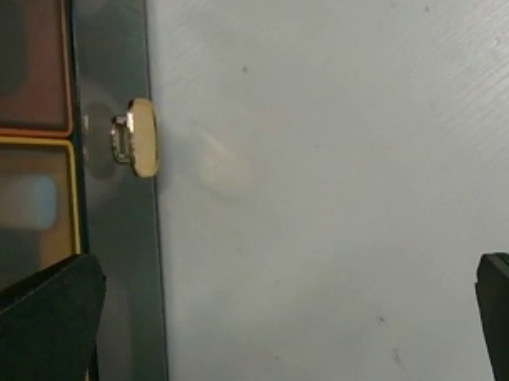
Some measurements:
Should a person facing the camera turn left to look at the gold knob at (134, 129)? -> No
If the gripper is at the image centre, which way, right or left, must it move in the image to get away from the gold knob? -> Right
